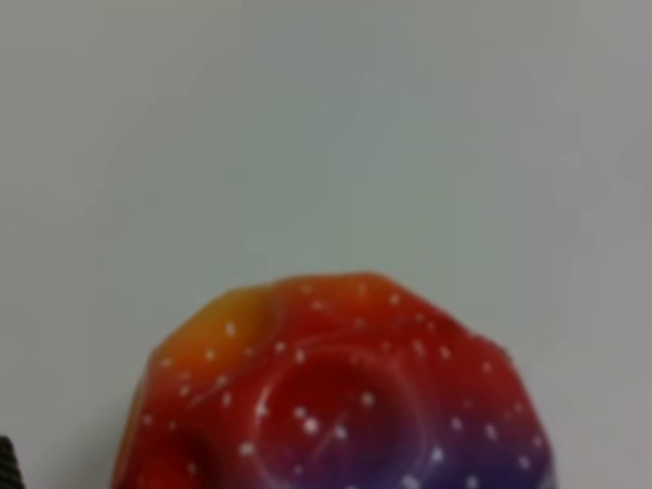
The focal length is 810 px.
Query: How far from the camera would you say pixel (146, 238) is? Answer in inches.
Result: 7.2
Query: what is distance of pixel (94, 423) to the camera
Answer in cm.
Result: 16.1
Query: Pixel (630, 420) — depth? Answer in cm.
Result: 16.5
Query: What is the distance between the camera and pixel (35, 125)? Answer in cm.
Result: 20.0
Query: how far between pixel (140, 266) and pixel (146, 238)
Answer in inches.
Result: 0.3
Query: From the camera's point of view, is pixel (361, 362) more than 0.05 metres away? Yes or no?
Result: Yes.
